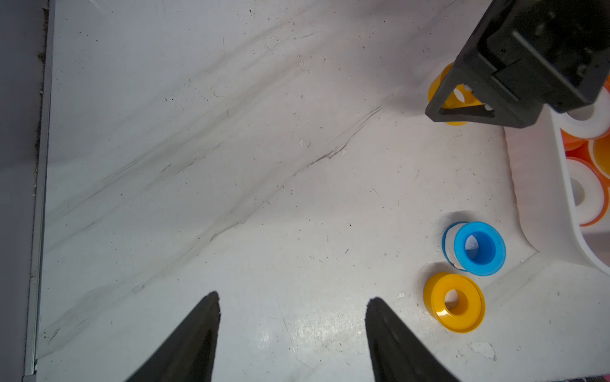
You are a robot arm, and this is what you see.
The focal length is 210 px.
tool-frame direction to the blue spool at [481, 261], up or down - Down
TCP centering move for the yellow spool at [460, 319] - Right: 17.1 cm, down: 13.1 cm
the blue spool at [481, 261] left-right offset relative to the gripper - Right: 20.2 cm
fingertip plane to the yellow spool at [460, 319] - 8.2 cm
